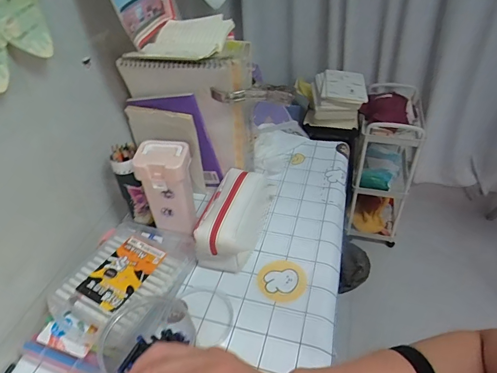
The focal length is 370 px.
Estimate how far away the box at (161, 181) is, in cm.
62.6
